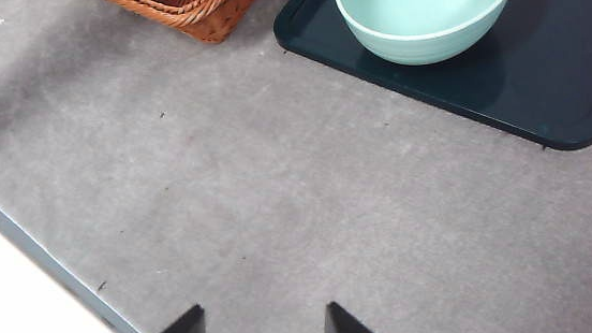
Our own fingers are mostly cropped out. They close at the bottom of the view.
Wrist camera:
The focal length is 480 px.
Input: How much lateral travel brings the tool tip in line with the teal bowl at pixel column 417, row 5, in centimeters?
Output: right by 12.3
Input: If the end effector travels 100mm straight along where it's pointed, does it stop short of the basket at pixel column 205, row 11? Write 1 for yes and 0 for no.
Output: 1
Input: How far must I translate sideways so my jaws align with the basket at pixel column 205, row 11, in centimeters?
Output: left by 4.6
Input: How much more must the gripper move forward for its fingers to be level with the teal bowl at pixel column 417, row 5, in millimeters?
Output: 313
